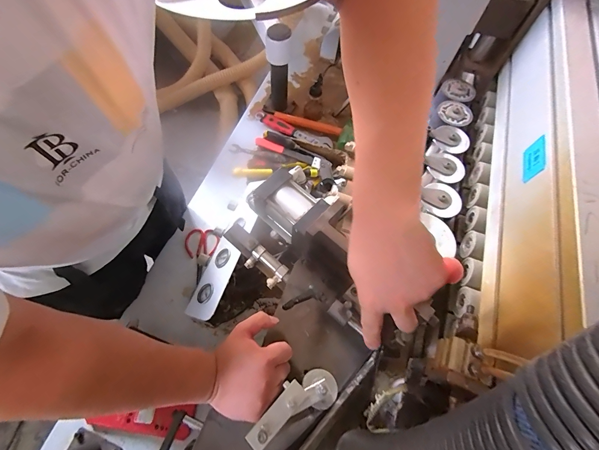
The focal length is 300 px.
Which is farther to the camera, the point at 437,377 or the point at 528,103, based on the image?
the point at 528,103

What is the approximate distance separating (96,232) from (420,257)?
1.140 feet

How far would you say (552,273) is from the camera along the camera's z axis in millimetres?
329

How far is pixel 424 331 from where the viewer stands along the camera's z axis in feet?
1.859

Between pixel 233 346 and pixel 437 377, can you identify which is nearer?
pixel 437 377

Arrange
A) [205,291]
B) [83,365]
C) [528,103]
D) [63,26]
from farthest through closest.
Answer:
[205,291]
[528,103]
[83,365]
[63,26]

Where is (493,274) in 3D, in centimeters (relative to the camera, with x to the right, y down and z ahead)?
(25.6, 6.5, 42.2)

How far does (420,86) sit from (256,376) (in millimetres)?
395

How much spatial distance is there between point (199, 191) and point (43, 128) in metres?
0.691

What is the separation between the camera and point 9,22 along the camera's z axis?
0.156 metres

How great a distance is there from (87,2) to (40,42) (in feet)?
0.140

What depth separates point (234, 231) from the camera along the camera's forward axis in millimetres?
571

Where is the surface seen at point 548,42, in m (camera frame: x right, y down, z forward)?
(0.382, -0.281, 0.472)

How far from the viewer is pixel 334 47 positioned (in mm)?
1190

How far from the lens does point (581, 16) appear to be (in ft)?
1.526

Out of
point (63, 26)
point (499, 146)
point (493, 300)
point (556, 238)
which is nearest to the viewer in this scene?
point (63, 26)

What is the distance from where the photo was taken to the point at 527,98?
490 millimetres

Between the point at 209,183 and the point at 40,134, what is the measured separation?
2.269 ft

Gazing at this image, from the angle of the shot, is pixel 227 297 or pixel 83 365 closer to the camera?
pixel 83 365

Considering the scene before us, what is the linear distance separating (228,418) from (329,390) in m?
0.149

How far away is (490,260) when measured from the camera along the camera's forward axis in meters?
0.437

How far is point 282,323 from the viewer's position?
49.6cm

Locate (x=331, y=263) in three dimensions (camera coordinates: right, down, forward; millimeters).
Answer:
(50, 62, 505)
